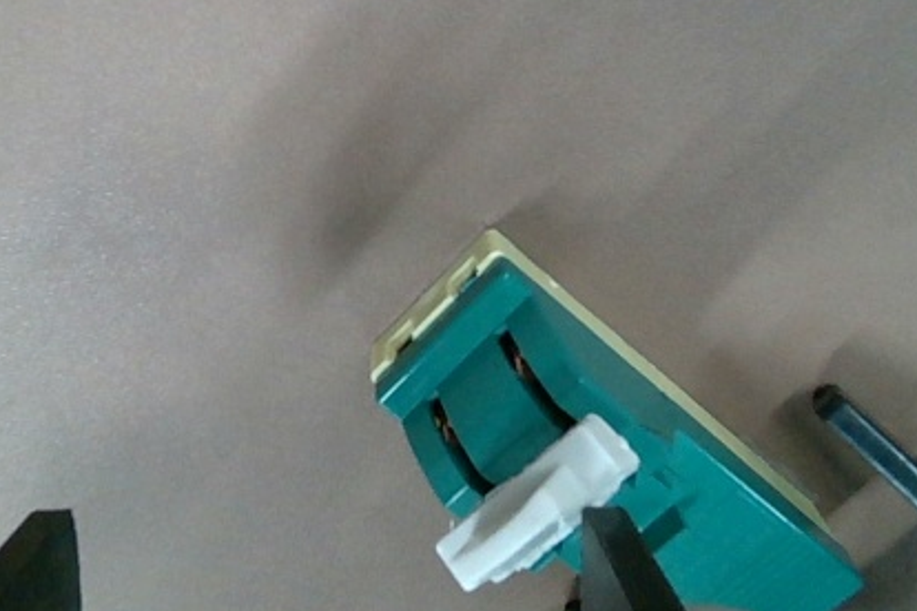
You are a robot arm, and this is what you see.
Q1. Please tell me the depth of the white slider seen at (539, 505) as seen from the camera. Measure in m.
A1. About 0.158 meters from the camera.

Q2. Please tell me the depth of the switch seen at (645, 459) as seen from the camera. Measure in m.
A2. About 0.172 meters from the camera.

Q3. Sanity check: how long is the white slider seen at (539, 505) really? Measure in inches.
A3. About 1.7 inches.

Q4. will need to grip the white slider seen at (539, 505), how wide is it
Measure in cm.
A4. Looks like 1.4 centimeters.

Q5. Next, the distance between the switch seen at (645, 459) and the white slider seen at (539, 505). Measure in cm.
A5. Straight line: 2.8 centimeters.

